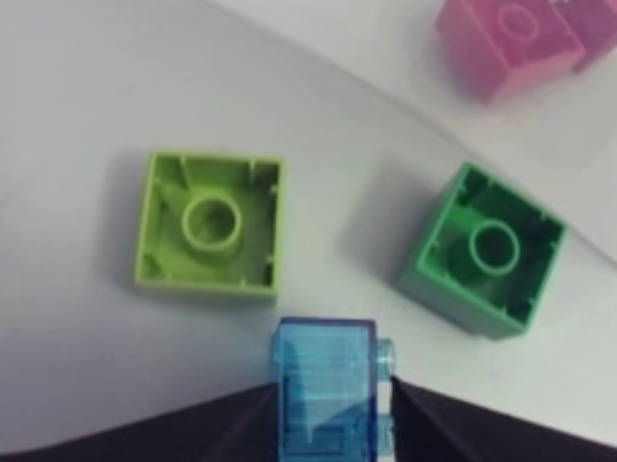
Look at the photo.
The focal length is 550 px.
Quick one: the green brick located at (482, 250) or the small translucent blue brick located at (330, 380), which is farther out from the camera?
green brick
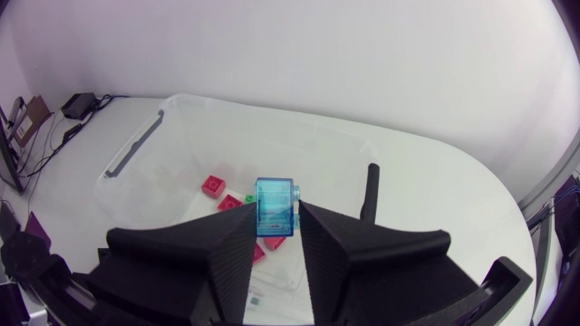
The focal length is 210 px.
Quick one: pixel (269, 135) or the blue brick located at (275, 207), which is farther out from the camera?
pixel (269, 135)
